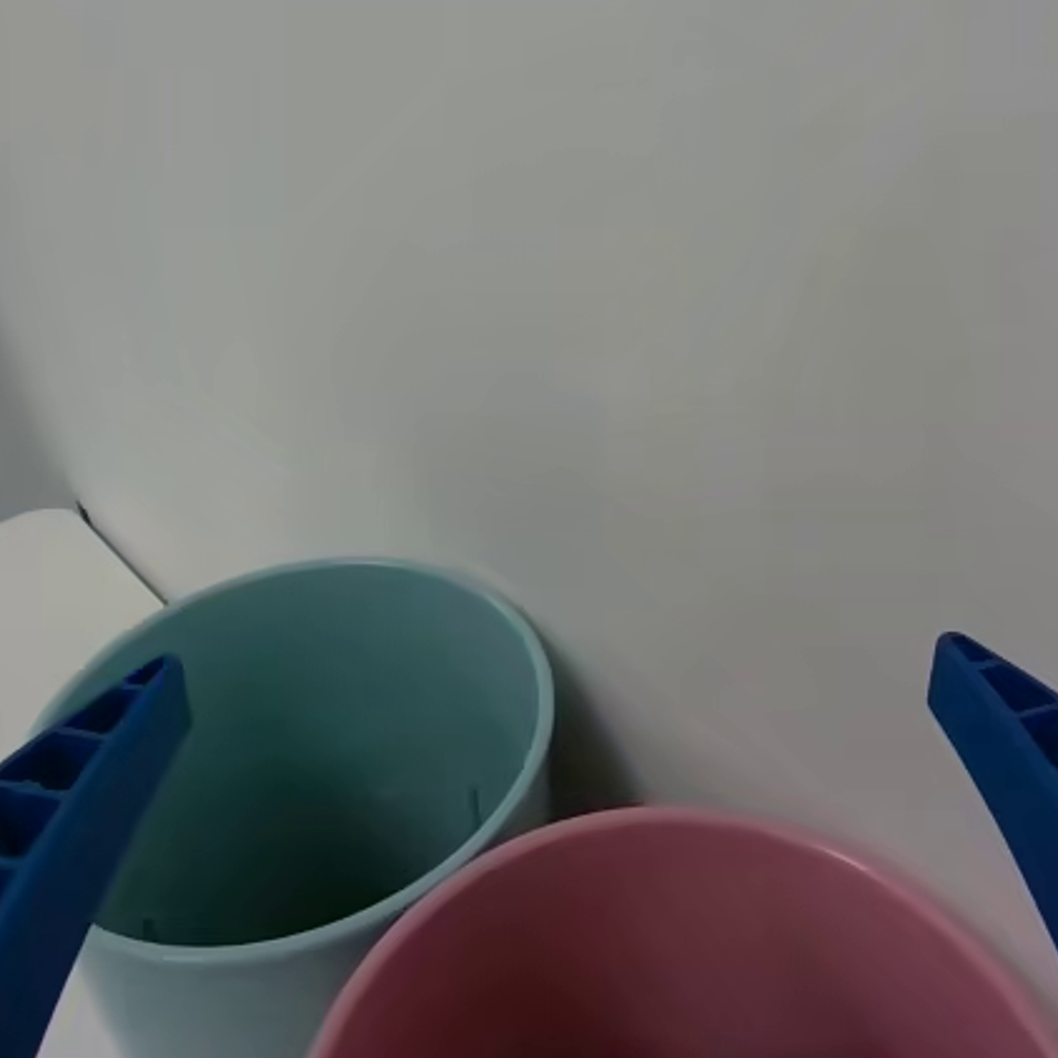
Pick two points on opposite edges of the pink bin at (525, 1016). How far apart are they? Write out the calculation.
Physical size ≈ 15.6 cm
Edge pixels: (339, 1000), (1026, 1000)
Size in the image = 1026 − 339 = 687 px
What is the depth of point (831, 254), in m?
0.208
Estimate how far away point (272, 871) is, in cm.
40.3
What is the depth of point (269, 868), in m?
0.402
